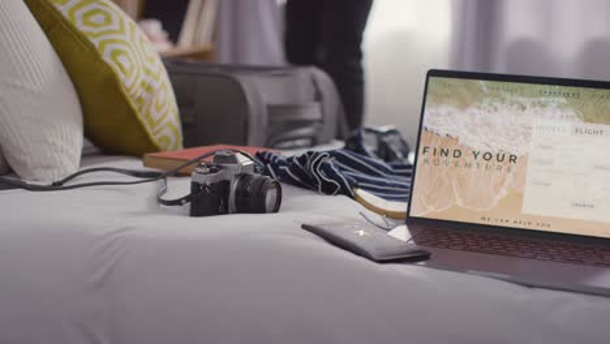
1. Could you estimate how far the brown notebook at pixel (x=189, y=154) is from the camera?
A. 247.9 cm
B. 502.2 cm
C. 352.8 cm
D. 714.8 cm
A. 247.9 cm
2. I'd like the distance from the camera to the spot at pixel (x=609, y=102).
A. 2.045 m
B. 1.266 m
A. 2.045 m
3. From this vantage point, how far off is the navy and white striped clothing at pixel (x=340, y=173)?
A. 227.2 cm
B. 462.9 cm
A. 227.2 cm
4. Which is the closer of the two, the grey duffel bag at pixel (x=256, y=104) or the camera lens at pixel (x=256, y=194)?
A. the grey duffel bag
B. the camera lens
B. the camera lens
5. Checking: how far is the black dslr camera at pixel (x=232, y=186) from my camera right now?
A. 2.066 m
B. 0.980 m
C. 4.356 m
A. 2.066 m
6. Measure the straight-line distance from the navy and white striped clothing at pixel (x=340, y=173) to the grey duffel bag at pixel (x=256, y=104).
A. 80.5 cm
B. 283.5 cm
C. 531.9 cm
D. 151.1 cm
A. 80.5 cm
